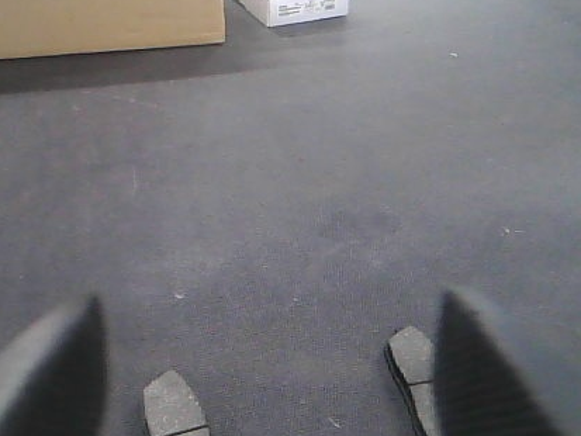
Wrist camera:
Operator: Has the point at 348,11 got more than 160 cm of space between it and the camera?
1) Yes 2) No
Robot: 2
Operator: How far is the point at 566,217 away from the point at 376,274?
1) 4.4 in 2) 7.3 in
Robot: 2
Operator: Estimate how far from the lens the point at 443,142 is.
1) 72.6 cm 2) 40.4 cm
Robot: 1
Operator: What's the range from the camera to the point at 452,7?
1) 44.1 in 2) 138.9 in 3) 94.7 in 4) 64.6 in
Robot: 1
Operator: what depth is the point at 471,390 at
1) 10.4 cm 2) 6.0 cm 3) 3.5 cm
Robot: 1
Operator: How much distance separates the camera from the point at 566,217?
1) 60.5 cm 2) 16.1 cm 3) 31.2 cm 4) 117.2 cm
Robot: 1
